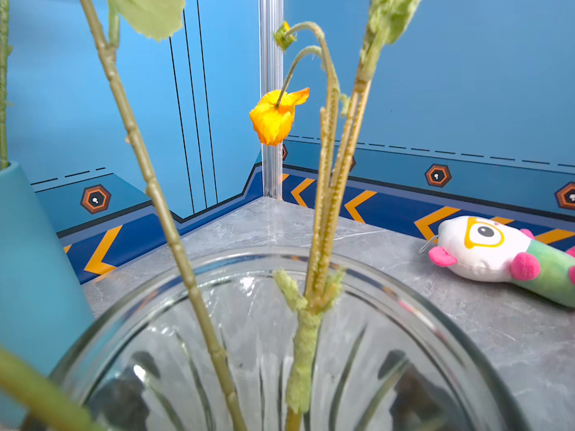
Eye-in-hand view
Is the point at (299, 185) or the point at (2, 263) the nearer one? Measured from the camera, the closer of the point at (299, 185) and the point at (2, 263) is the point at (2, 263).
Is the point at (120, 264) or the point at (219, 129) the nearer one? Measured from the camera, the closer of the point at (120, 264) and the point at (219, 129) is the point at (120, 264).
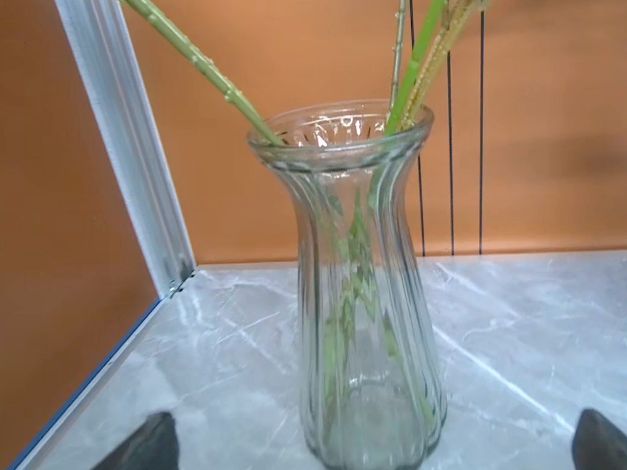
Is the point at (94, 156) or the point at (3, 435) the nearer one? Measured from the camera, the closer of the point at (94, 156) and the point at (3, 435) is the point at (3, 435).
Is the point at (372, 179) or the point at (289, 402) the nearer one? Measured from the camera, the closer of the point at (372, 179) and the point at (289, 402) is the point at (372, 179).
